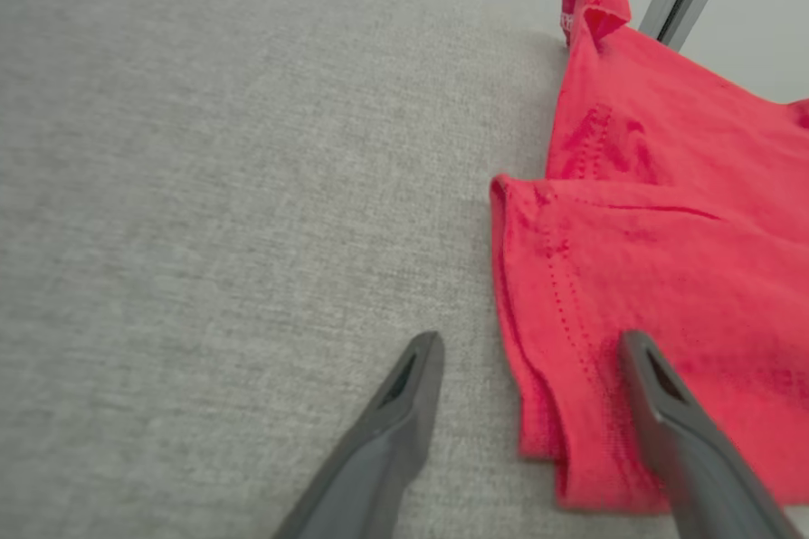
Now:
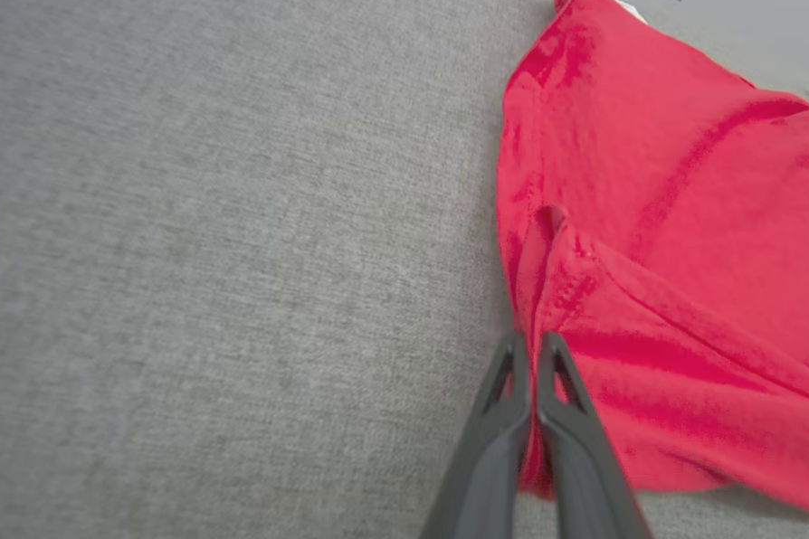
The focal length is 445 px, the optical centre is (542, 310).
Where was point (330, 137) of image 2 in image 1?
[174, 352]
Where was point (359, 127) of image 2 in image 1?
[229, 323]
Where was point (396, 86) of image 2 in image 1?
[303, 238]
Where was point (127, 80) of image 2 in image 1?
out of view
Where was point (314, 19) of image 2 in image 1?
[186, 148]
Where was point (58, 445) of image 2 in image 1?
out of view
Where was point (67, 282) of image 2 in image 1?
out of view
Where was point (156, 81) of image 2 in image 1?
out of view
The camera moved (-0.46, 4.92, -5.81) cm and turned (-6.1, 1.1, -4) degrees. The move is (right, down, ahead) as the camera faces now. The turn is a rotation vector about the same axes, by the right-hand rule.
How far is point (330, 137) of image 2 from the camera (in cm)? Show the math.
Match in image 1: (174, 352)
Lens distortion: too large to triangulate
Depth by eye ≈ 14.0 cm
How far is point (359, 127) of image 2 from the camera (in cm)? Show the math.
Match in image 1: (229, 323)
Lens distortion: small
Corrected for the turn = (229, 323) rotated by (6.1, -1.1, 4) degrees = (216, 253)
Disparity in x = 216 − 359 = -143 px
Pixels from centre = 216 − 542 = -326 px
Depth = (focal length × move right − pixels from centre × move ahead) ÷ disparity = (445 × (-0.46) − (-326) × (-5.81)) ÷ (-143) = (-204.7 − 1894.06) ÷ (-143) = -2098.76 ÷ (-143) = 14.7 cm
